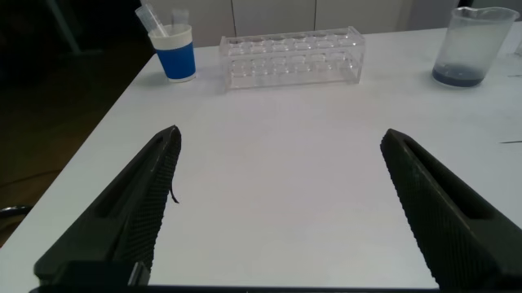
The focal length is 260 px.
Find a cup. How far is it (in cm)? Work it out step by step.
Pixel: (173, 45)
Opposite edges: (169, 25), (175, 81)
Size in the image = √((175 - 169)² + (81 - 25)²) = 56 px
Physical size ≈ 10.6 cm
Distance = focal length × physical size / size in the image = 260 × 10.6 / 56 = 49.2 cm
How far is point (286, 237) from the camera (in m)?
0.25
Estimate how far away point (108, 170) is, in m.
0.34
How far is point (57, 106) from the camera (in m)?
2.11
